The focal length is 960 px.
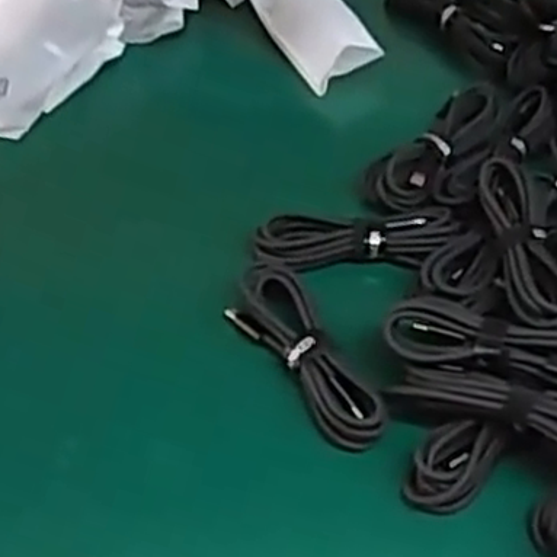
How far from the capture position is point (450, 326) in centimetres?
45.8

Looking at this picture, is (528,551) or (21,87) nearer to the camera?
(528,551)

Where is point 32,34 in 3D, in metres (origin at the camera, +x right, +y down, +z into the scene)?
(-0.144, -0.143, 0.585)

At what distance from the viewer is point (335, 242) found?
0.52 meters

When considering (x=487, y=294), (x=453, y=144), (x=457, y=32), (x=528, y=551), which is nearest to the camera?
(x=528, y=551)

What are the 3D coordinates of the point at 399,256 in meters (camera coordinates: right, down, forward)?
(0.065, -0.012, 0.518)

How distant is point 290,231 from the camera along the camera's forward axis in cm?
52.1

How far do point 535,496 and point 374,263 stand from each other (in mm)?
162

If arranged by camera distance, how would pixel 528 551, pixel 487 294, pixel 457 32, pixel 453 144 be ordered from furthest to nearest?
pixel 457 32, pixel 453 144, pixel 487 294, pixel 528 551

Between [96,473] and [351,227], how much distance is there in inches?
7.29

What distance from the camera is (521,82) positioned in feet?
1.97

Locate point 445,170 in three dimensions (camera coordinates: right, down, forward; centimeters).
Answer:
(9.6, -6.2, 55.0)

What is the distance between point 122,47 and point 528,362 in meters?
0.33

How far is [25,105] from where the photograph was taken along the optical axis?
1.928ft

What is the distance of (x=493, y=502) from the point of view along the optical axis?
435 mm

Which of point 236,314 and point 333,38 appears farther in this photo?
point 333,38

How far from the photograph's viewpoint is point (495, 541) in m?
0.43

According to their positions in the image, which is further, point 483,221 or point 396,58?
point 396,58

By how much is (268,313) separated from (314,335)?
0.03m

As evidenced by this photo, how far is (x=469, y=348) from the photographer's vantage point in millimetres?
450

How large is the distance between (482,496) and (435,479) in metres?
0.03

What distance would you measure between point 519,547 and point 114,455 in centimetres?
19.2

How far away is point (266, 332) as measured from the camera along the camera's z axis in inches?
19.31
